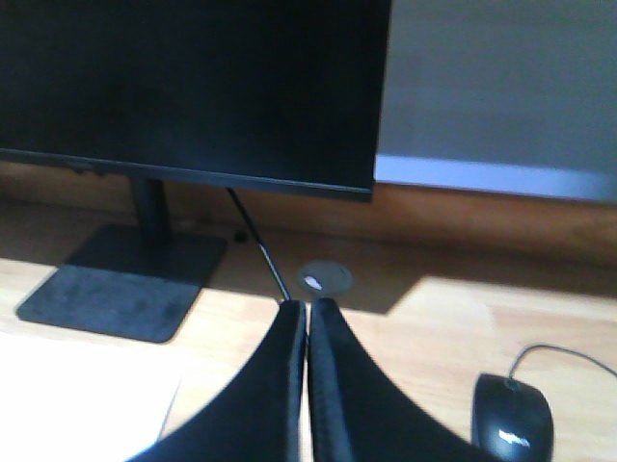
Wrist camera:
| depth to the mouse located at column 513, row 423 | 14.7 in |
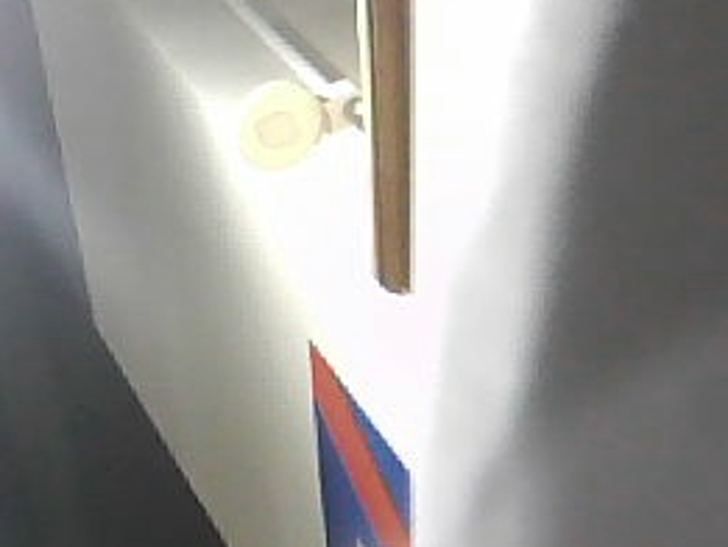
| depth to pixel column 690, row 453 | 2.7 in |
